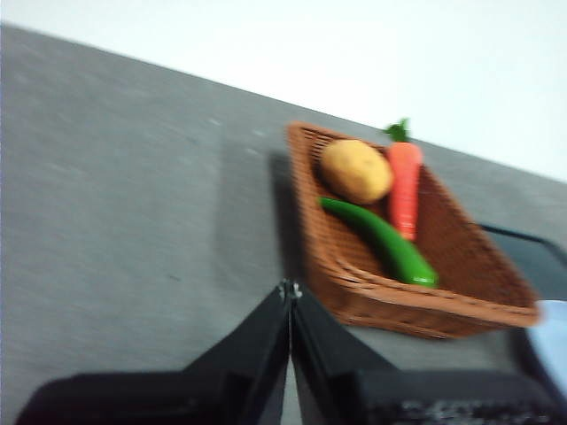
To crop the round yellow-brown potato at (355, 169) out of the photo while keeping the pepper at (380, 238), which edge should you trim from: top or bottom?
top

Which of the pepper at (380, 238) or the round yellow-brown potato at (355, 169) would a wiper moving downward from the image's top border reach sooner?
the round yellow-brown potato

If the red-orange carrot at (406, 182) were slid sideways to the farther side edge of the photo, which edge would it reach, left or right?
left

